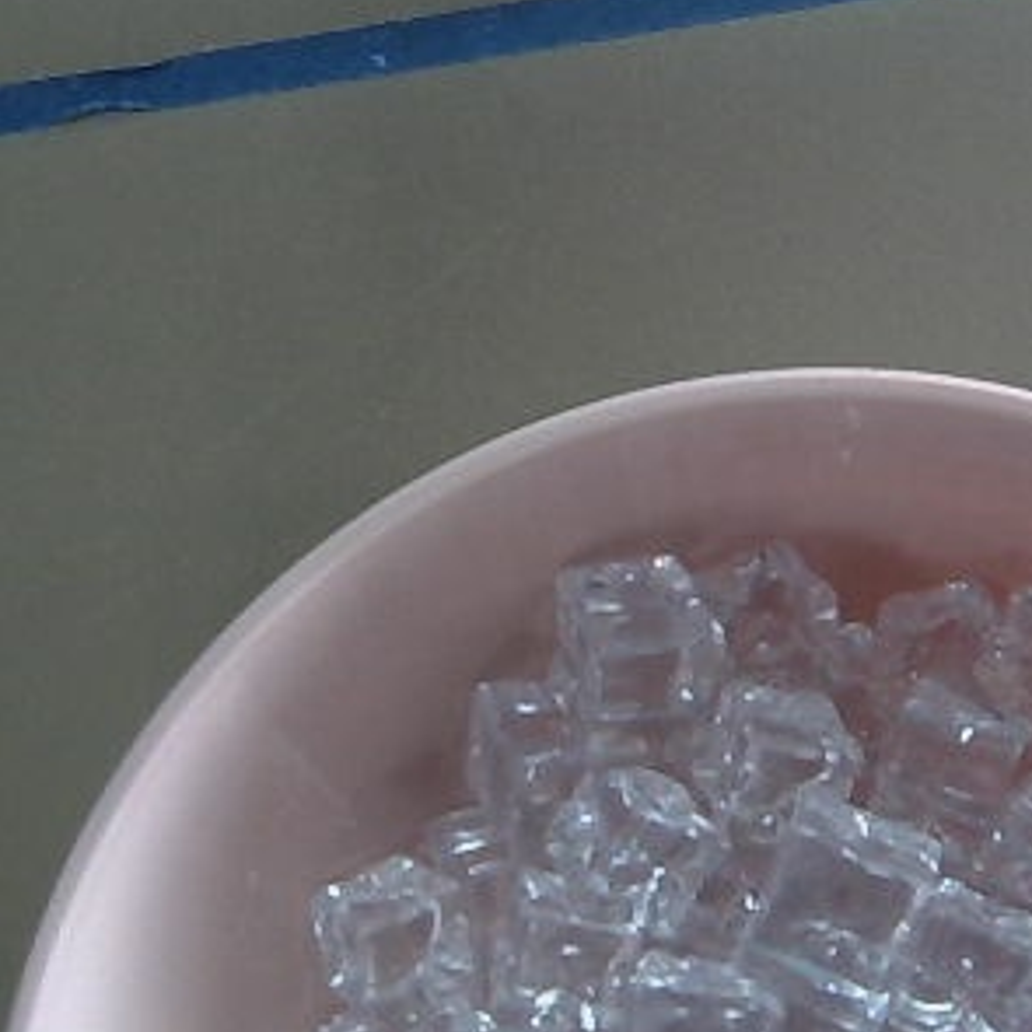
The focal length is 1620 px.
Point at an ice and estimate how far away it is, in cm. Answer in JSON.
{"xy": [631, 837], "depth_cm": 24.6}
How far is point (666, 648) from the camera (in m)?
0.248
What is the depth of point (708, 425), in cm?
20.2
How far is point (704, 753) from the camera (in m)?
0.248
